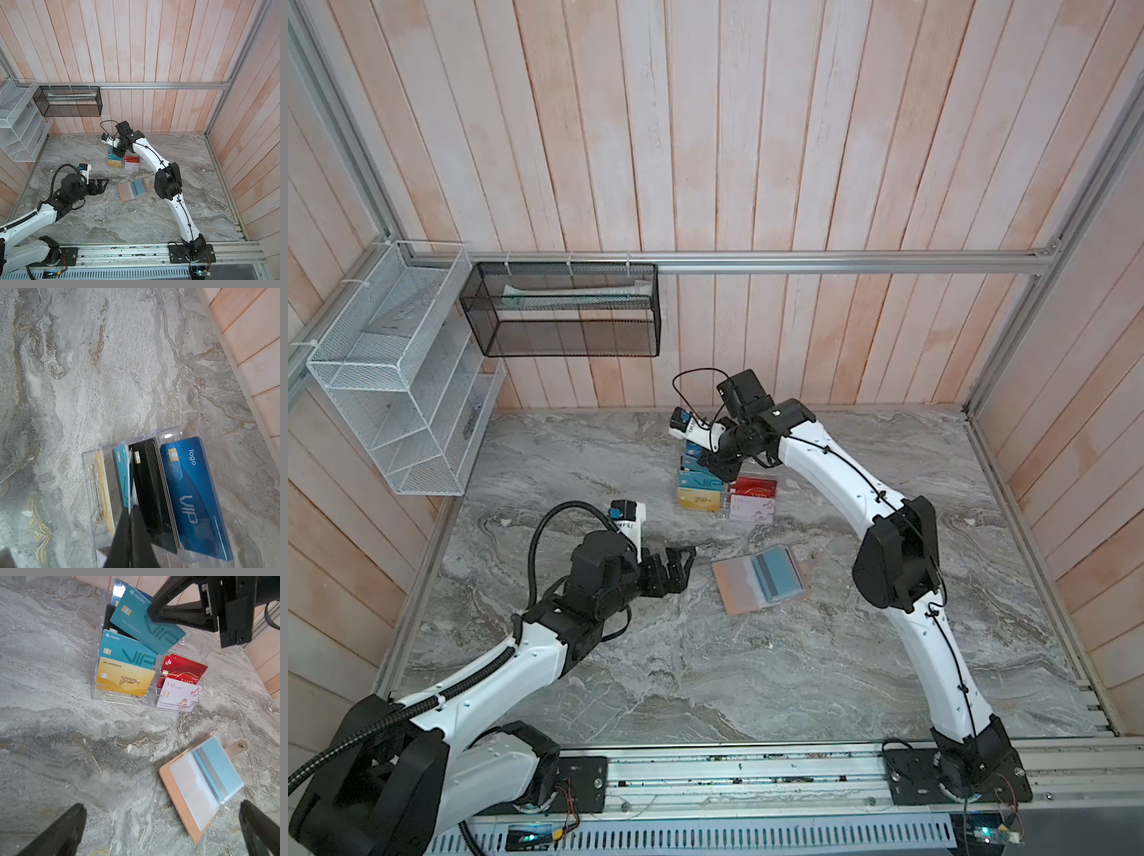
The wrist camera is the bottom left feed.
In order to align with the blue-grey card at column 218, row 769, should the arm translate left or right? Right.
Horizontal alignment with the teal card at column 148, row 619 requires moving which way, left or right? Left.
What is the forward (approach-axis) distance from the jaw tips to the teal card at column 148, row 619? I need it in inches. Approximately 6.5 inches.
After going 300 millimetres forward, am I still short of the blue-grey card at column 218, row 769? No.
